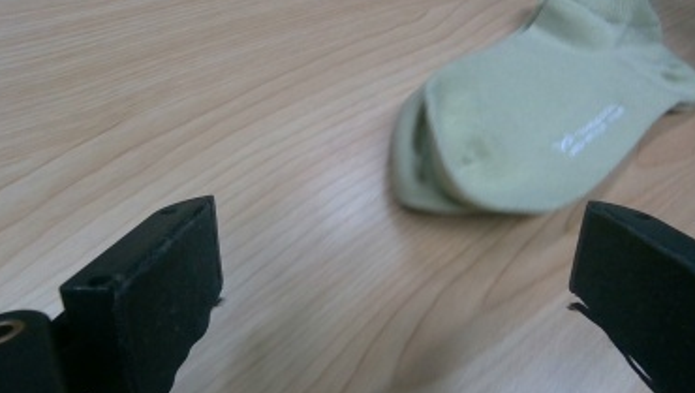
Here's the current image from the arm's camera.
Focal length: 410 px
### Determine whether the spot at (643, 348) is positioned farther from the camera than the spot at (541, 47). Reply YES or NO.
NO

### Relative to the camera, is the spot at (648, 251) farther off than the spot at (115, 166)? Reply YES or NO.
NO

### Compared with the spot at (34, 181), is the spot at (92, 384) farther from the camera? Reply YES or NO.
NO

